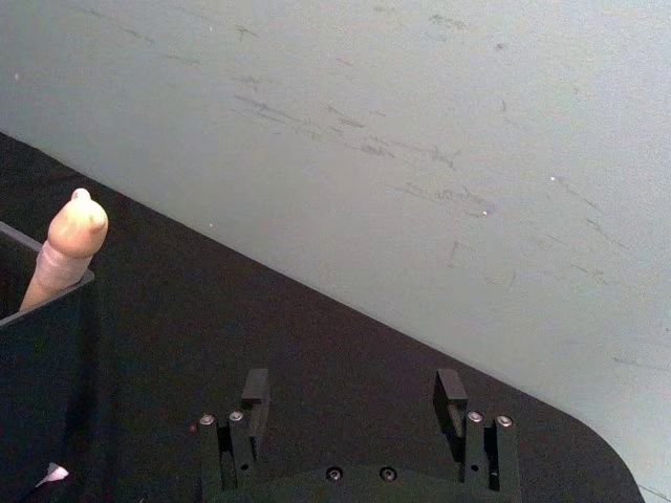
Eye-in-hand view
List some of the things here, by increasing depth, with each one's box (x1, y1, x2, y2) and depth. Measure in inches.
- beige rubber doll: [20, 189, 108, 311], 5.6 in
- small white object: [71, 188, 91, 200], 5.7 in
- black box: [0, 222, 93, 502], 6.3 in
- small white object: [36, 462, 69, 487], 8.6 in

